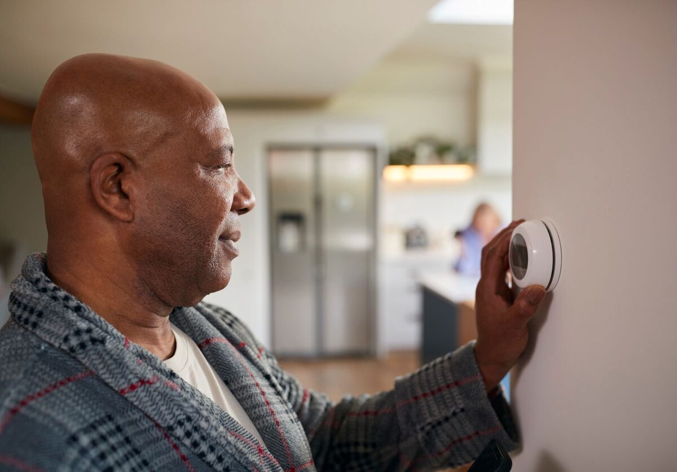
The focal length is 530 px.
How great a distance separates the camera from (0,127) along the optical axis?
3.68 feet

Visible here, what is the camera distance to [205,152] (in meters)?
0.77

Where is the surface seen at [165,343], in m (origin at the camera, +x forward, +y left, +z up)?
(0.87, 0.28, -0.17)

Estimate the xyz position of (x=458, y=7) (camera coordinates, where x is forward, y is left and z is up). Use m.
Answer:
(3.54, -0.80, 1.52)

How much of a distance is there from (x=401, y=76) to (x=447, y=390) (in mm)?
4502

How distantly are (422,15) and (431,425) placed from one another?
1.24 metres

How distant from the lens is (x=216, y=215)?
792 millimetres

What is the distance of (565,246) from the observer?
75cm

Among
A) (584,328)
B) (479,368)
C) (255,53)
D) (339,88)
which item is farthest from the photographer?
(339,88)

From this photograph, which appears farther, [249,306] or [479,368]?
[249,306]

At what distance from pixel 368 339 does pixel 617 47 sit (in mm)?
3972

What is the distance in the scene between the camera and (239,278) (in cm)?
405

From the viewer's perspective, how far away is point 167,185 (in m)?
0.75

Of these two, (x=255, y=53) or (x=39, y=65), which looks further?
(x=255, y=53)

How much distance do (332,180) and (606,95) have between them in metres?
3.66

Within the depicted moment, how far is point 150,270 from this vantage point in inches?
30.5

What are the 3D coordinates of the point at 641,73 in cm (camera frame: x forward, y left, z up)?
(56, -32, 17)

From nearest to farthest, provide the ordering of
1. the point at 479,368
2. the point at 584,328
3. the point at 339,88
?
the point at 584,328
the point at 479,368
the point at 339,88

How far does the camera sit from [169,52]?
123 centimetres

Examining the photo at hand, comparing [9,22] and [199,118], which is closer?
[199,118]

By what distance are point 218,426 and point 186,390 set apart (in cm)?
6

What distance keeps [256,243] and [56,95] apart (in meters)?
3.43

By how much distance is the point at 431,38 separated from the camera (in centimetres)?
429
